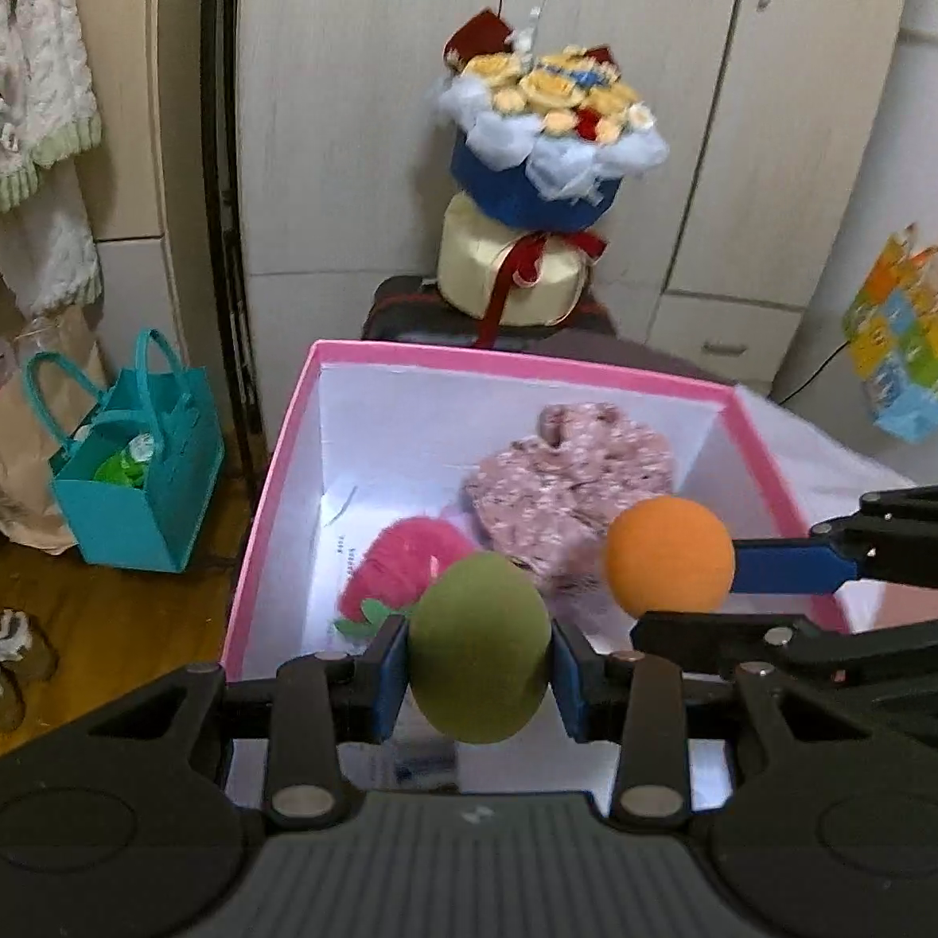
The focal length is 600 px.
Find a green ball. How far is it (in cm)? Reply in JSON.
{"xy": [482, 623], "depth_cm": 12.8}
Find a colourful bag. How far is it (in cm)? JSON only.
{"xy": [146, 529], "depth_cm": 74.9}
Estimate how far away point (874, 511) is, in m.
0.172
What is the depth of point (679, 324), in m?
1.033
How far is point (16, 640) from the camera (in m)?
0.819
